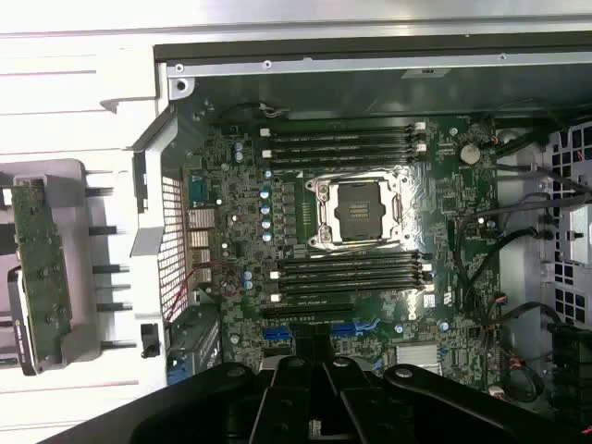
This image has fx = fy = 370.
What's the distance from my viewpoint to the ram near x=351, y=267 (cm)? 36 cm
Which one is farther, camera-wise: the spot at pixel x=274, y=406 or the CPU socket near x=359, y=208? The CPU socket near x=359, y=208
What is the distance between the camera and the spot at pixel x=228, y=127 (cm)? 36 cm
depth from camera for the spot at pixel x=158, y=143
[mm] 222 mm
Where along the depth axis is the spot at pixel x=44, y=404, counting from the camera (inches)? 15 in
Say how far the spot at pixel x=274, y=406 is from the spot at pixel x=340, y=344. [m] 0.30 m
